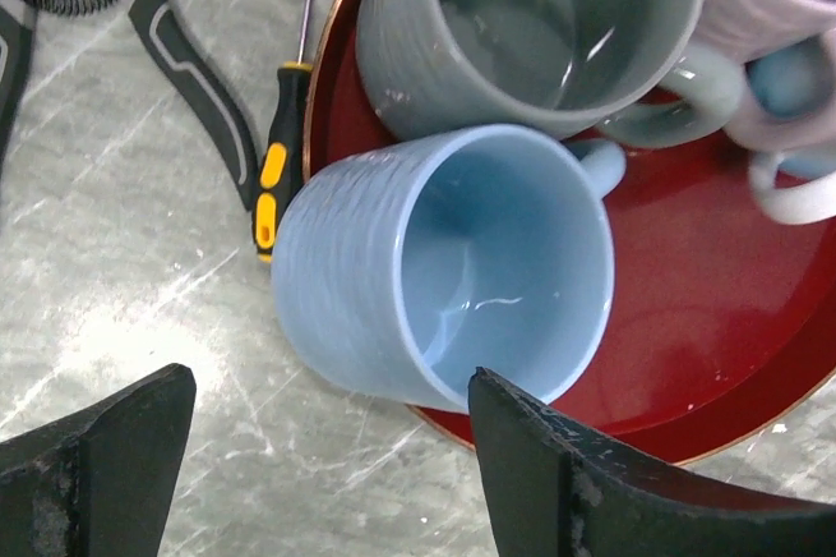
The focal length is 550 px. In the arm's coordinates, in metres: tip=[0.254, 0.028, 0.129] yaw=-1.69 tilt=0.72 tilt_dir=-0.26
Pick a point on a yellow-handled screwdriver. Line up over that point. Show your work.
Yellow-handled screwdriver: pixel (277, 141)
Going straight down, the gripper lands at: (318, 339)
Offset right in the image ≈ -0.014 m
Offset up in the image ≈ 0.073 m
Image right, in the arm's axes = (cos(yaw), sin(yaw)) = (cos(-1.69), sin(-1.69)) = (-0.119, -0.993)
Image up, in the arm's axes = (-sin(yaw), cos(yaw)) = (0.993, -0.119)
Move = offset right × image right + offset up × image up = -0.014 × (-0.119, -0.993) + 0.073 × (0.993, -0.119) = (0.074, 0.005) m
New position = tip + move = (0.254, 0.028) + (0.074, 0.005) = (0.328, 0.033) m
Distance to move = √(0.074² + 0.005²) = 0.074 m
Lined up to begin with (within 0.02 m)? 0.074 ≥ 0.02, so no
